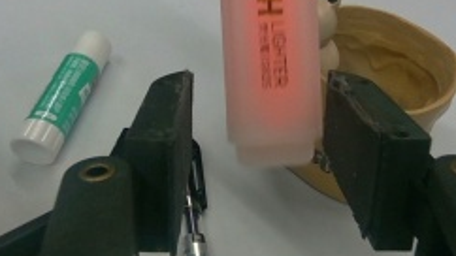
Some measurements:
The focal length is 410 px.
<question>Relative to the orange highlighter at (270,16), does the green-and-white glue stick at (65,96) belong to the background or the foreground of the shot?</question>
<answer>The background</answer>
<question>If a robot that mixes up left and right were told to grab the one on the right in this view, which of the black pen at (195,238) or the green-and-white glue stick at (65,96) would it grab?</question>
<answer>The green-and-white glue stick</answer>
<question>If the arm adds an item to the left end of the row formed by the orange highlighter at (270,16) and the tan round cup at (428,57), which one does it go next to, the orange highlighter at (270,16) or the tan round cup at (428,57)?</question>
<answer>The orange highlighter</answer>
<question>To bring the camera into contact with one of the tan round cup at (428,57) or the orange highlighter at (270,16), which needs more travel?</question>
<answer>The tan round cup</answer>
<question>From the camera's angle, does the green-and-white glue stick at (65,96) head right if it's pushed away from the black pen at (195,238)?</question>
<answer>No</answer>
